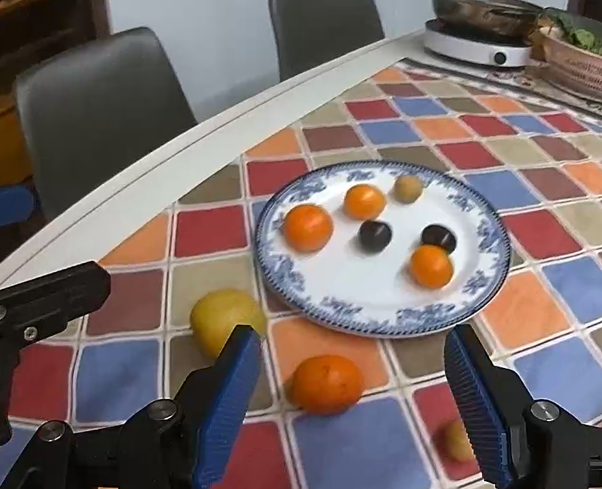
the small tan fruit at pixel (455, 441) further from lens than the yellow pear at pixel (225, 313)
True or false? false
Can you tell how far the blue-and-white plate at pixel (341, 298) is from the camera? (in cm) 29 cm
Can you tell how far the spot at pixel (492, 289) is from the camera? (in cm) 27 cm
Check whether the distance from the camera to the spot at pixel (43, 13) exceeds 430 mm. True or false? true
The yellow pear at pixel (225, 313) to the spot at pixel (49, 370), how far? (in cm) 16 cm
